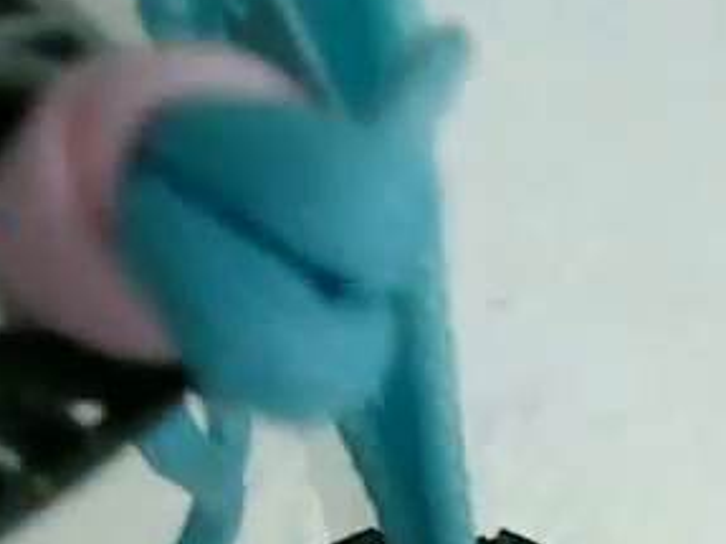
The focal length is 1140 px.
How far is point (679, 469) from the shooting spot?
35.4cm

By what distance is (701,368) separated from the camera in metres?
0.37

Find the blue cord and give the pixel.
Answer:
(416,431)

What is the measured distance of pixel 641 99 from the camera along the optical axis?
409mm

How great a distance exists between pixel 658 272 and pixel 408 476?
10.90 inches

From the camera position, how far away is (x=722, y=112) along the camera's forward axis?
41.6 centimetres

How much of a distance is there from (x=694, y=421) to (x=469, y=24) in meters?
0.16

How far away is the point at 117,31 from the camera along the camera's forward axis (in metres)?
0.37

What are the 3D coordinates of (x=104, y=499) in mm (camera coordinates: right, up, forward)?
(-69, -61, 310)

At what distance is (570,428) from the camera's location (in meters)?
0.35

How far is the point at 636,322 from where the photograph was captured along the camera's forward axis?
1.219ft

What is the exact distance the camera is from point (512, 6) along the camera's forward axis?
411 mm

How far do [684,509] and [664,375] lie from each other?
1.78 inches

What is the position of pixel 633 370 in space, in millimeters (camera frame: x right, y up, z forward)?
(88, -32, 364)
